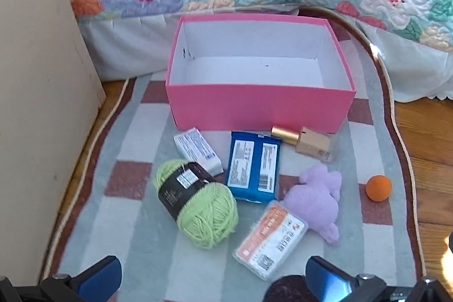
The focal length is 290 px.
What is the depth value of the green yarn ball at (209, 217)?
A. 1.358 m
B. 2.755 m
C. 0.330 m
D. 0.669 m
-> C
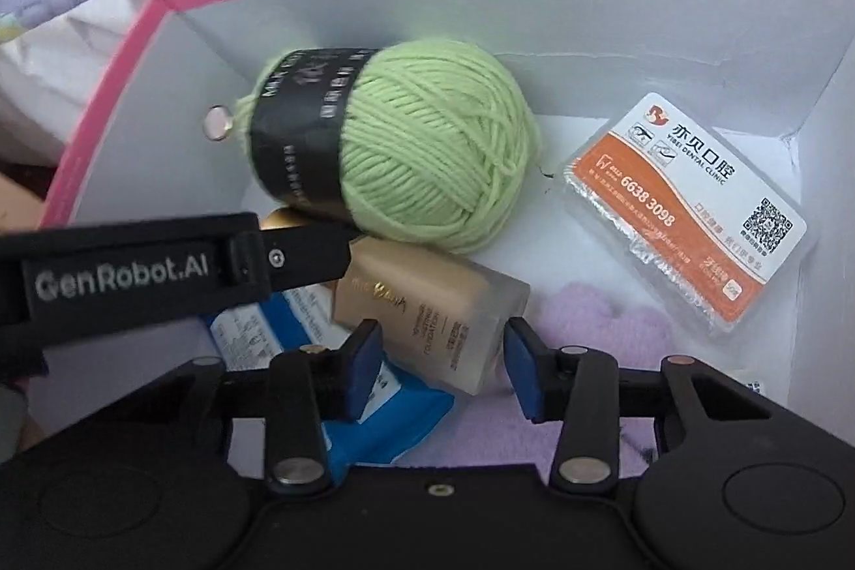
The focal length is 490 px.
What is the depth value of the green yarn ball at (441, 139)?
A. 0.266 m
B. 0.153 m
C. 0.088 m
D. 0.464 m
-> B
